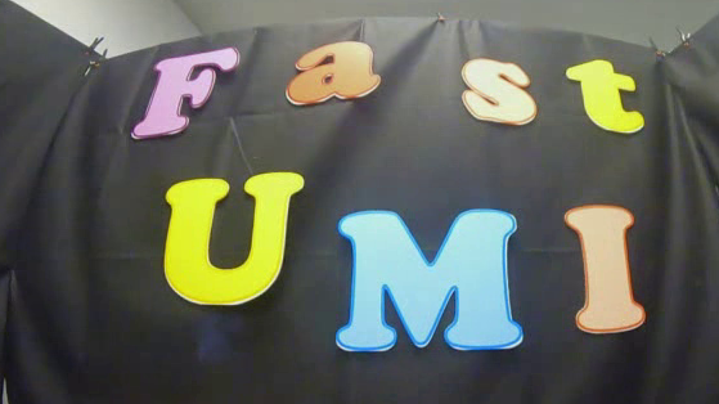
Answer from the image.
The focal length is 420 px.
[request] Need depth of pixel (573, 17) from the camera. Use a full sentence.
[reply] Pixel (573, 17) has a depth from the camera of 139.9 cm.
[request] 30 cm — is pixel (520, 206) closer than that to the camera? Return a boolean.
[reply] false
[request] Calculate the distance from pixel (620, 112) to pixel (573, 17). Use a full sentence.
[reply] As the crow flies, pixel (620, 112) to pixel (573, 17) is 83.1 cm.
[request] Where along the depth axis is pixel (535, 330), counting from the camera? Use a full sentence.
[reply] In this image, the depth of pixel (535, 330) is roughly 67.9 cm.
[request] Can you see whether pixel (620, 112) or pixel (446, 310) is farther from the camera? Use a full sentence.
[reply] Between pixel (620, 112) and pixel (446, 310), the more distant from the lens is pixel (620, 112).
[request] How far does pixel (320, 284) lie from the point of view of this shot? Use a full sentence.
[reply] Measured from the camera, pixel (320, 284) is 75.3 cm away.
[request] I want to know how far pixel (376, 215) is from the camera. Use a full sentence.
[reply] Relative to the camera, pixel (376, 215) sits at a depth of 80.0 cm.
